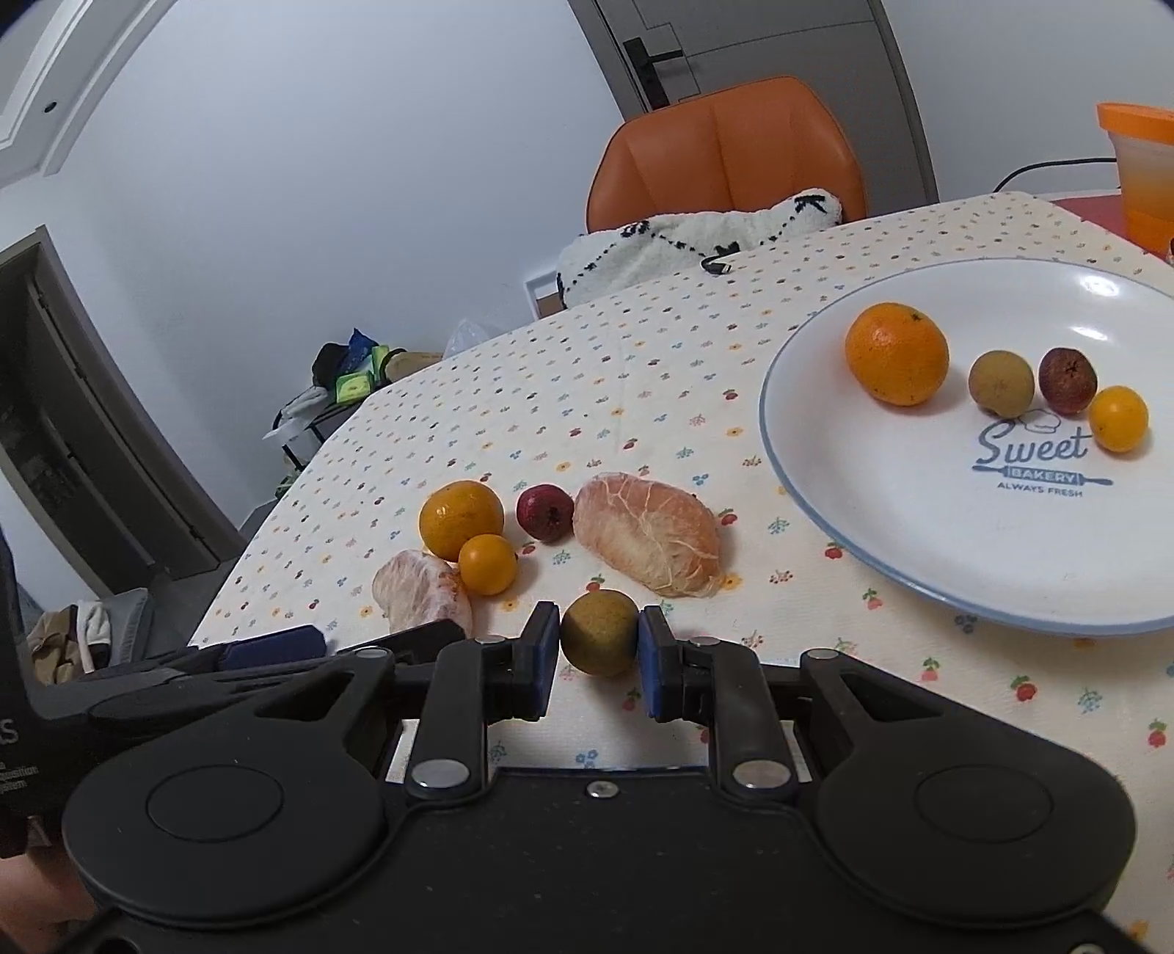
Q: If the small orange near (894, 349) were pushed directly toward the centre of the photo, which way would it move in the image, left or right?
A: Left.
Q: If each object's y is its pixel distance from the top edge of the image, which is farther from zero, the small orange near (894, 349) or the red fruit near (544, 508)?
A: The red fruit.
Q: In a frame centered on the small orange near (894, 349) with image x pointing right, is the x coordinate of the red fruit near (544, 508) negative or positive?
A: Negative.
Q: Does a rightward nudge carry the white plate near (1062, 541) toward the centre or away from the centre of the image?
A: Away from the centre.
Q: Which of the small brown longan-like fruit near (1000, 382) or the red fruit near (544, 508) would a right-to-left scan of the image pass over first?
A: The small brown longan-like fruit.
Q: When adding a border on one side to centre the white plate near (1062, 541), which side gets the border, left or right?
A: Right.
